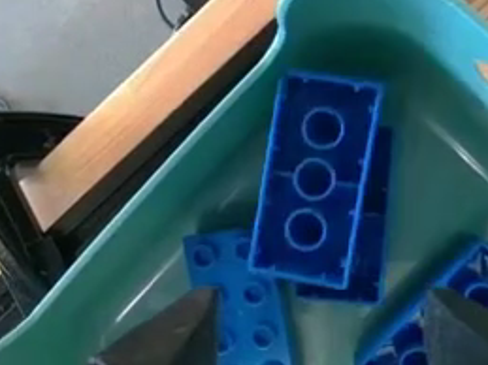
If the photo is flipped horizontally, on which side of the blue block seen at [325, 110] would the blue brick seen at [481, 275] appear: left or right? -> left
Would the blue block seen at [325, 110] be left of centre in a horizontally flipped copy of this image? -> yes
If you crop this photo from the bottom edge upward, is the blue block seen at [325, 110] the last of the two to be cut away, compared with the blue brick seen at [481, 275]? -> yes
